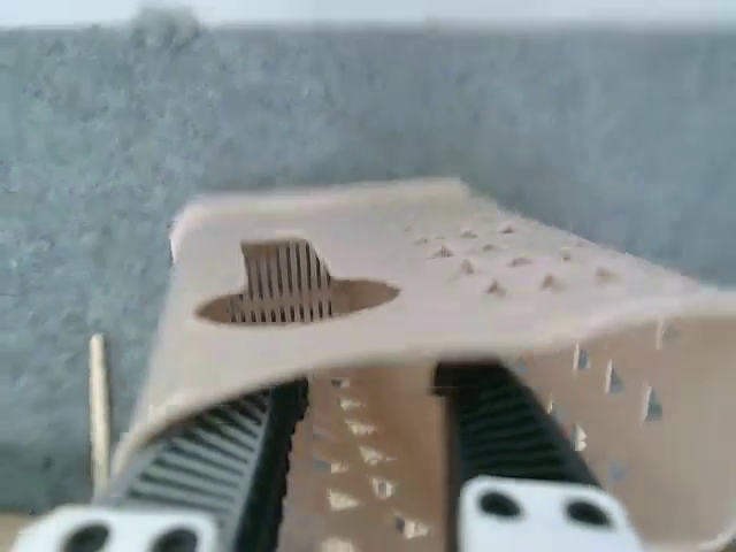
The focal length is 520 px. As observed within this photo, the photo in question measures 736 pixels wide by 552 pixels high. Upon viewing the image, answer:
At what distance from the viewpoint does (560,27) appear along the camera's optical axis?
25.4 centimetres

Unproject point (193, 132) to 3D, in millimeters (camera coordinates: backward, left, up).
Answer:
(-251, 79, 68)

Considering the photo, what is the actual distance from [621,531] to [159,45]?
241 millimetres

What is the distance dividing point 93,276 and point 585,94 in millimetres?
254

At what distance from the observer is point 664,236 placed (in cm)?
26.1

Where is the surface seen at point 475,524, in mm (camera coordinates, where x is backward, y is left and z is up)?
(-71, -16, -34)

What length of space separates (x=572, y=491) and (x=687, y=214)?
0.235m

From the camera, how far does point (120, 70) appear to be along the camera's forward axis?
0.236m

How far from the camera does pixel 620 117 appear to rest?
0.257 m

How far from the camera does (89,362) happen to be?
249mm

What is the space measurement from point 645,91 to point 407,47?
0.403 ft

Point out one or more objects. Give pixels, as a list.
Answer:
- upturned wall (483,289)

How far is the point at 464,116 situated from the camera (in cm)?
24.2

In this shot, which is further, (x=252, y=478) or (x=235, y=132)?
(x=235, y=132)

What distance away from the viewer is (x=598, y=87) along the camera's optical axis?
0.839 ft

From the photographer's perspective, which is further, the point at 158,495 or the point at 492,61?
the point at 492,61

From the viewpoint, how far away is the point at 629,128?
257 mm
